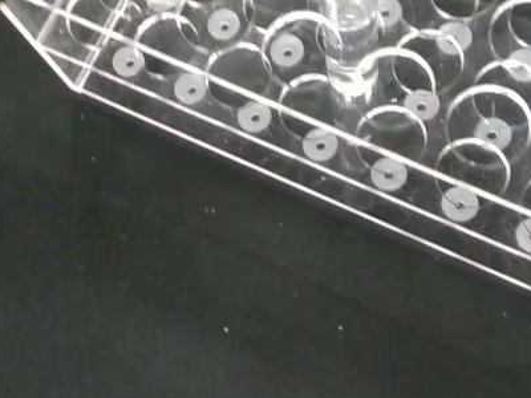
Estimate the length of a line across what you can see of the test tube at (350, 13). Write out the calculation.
True size ≈ 1.4 cm
Edge pixels: (323, 13), (376, 13)
Size in the image = 376 - 323 = 53 px
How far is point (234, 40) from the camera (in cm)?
27.1
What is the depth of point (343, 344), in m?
0.248
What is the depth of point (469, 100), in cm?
25.6
